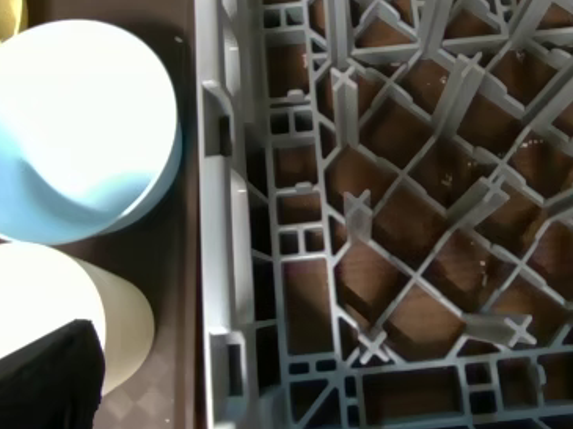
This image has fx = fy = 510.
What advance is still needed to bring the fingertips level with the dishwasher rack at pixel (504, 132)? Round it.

20 centimeters

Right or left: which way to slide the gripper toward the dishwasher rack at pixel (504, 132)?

right

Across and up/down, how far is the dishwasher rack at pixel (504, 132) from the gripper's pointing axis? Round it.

right 9 centimeters, down 3 centimeters

